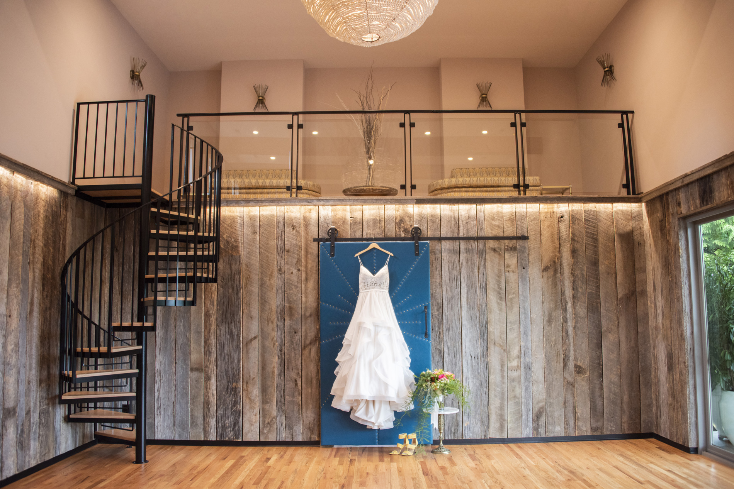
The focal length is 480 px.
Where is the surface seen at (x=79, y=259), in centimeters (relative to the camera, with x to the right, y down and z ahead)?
(-264, 14, 440)

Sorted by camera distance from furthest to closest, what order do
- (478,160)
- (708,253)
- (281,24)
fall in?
(281,24)
(478,160)
(708,253)

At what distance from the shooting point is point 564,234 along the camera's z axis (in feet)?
16.3

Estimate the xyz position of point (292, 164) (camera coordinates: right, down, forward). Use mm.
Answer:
(-782, -832, 5008)

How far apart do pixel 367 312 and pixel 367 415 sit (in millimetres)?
937

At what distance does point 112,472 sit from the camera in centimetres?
396

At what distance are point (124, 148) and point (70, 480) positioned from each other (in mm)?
2809

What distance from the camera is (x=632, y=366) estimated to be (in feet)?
15.8

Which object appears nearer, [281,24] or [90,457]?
[90,457]

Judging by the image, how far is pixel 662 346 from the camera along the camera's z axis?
4.61m

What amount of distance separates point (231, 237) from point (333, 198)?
114 centimetres

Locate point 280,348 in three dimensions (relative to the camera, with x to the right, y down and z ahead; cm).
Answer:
(-87, 105, 480)

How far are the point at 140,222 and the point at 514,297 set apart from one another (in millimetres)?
3678

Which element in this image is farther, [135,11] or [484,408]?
[135,11]

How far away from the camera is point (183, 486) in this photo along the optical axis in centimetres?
363

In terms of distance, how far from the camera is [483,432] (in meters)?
4.71

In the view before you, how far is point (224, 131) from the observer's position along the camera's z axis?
512 cm

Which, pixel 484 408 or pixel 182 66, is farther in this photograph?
pixel 182 66

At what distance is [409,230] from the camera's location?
4.96 m

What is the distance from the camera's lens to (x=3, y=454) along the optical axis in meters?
3.55

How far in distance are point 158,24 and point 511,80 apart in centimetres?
469

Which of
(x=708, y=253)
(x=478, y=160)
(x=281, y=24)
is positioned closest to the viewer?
(x=708, y=253)

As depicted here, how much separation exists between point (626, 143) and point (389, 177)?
255 cm
